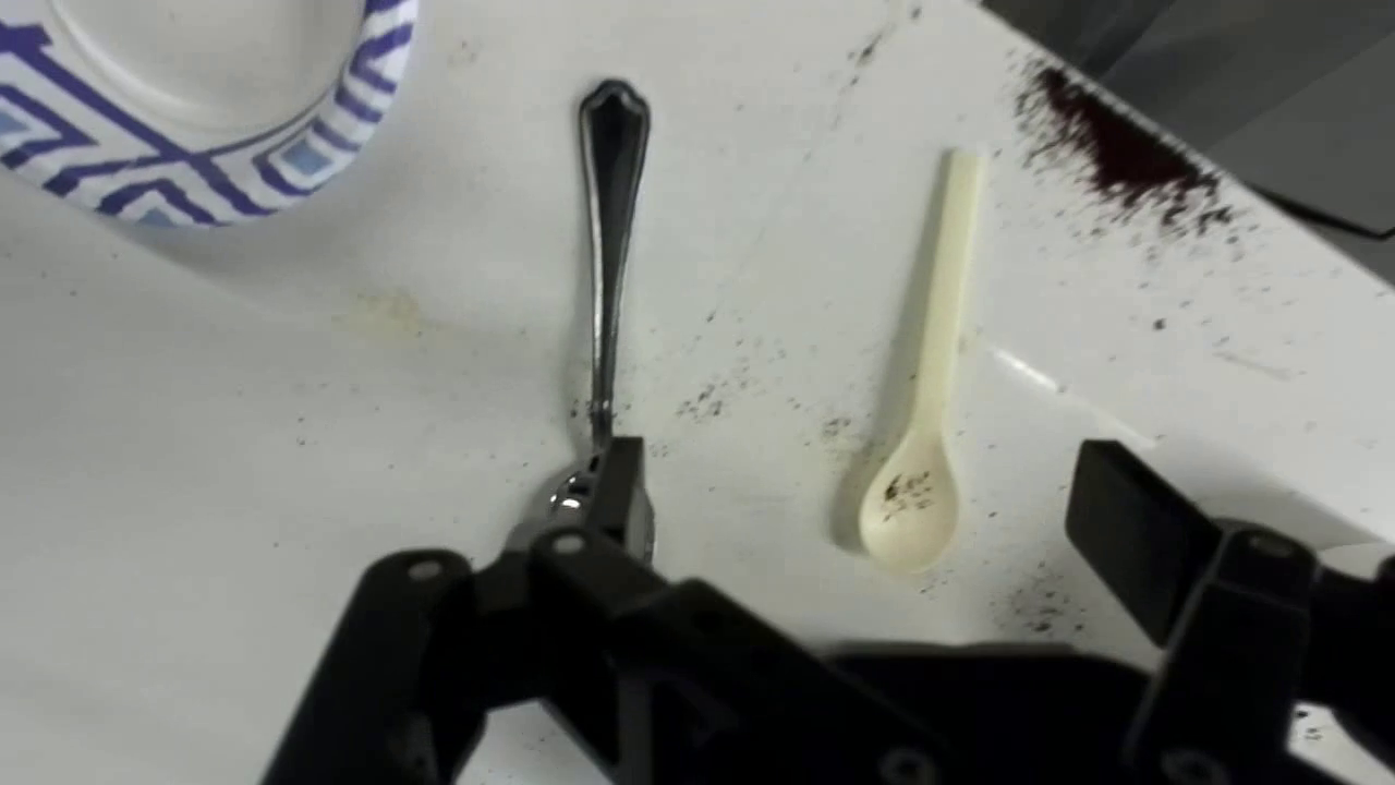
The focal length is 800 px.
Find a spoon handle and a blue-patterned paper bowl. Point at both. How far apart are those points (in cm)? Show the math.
Spoon handle: pixel (613, 107), depth ≈ 24.5 cm
Blue-patterned paper bowl: pixel (153, 170), depth ≈ 23.0 cm
Difference in the image plane ≈ 13.2 cm
Depth difference = 24.5 − 23.0 = 1.5 cm
Total distance = √(difference in the image plane² + depth difference²) = √(13.2² + 1.5²) = 13.3 cm
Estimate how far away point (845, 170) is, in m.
0.25
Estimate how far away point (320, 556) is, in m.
0.31
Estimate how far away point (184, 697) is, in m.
0.34
